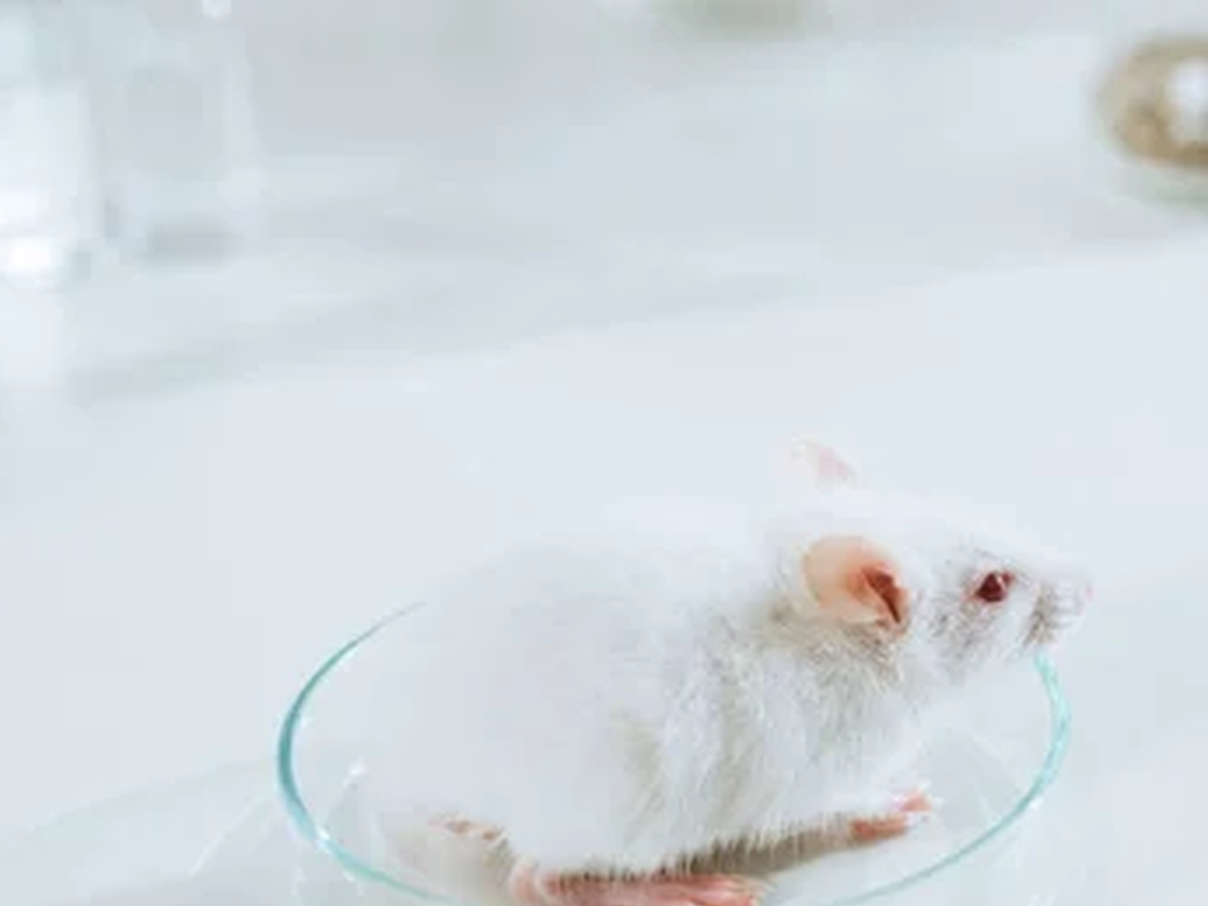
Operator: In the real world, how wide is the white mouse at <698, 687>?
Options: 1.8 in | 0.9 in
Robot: 1.8 in
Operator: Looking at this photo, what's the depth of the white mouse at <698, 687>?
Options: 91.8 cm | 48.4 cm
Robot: 48.4 cm
